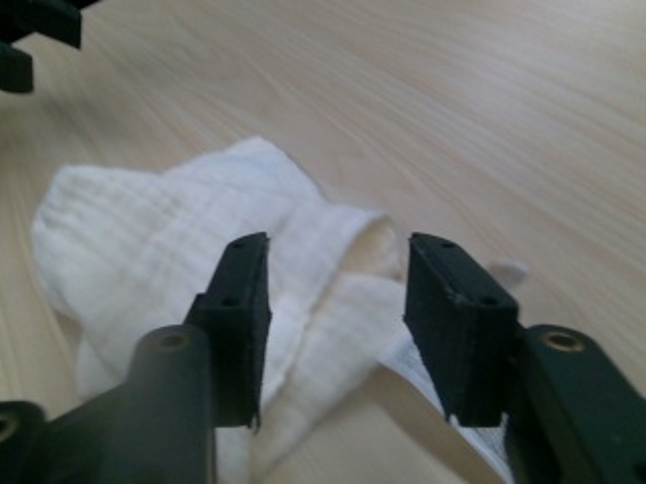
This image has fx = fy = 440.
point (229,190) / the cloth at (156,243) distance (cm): 4
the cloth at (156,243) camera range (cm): 21
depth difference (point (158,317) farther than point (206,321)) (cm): 12
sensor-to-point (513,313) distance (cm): 7
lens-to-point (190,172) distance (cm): 24
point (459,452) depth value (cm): 15
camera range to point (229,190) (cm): 22
